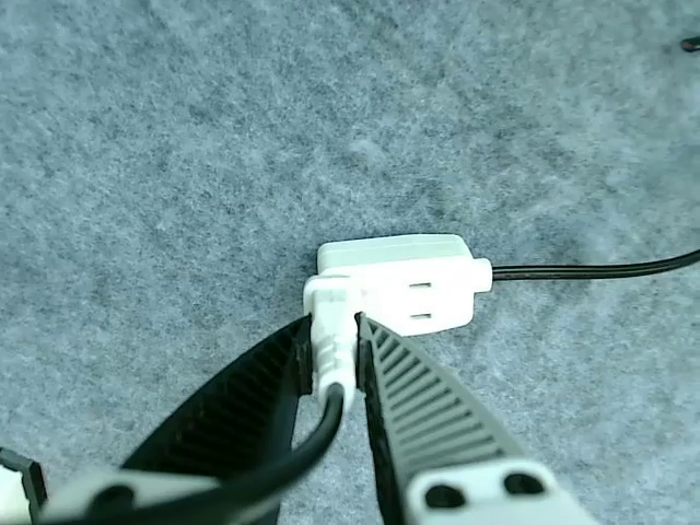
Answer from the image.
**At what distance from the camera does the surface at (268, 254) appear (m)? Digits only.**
0.168

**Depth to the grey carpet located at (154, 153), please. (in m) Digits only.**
0.153

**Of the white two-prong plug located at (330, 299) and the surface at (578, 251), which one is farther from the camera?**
surface at (578, 251)

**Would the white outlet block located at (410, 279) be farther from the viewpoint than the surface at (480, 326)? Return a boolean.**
false

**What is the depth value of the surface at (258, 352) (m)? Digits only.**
0.114

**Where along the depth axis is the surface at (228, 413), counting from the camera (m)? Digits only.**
0.095

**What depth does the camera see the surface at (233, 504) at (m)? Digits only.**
0.072

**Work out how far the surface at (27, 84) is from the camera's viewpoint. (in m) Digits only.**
0.143

